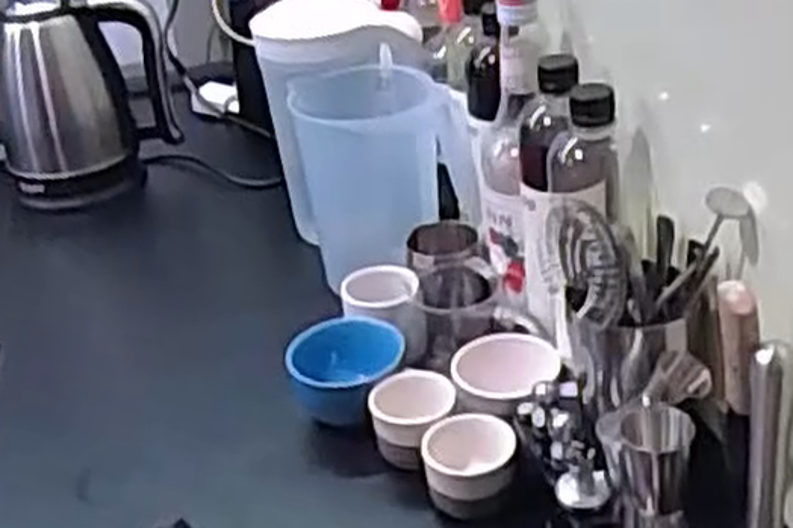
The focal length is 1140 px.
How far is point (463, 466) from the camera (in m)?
0.791
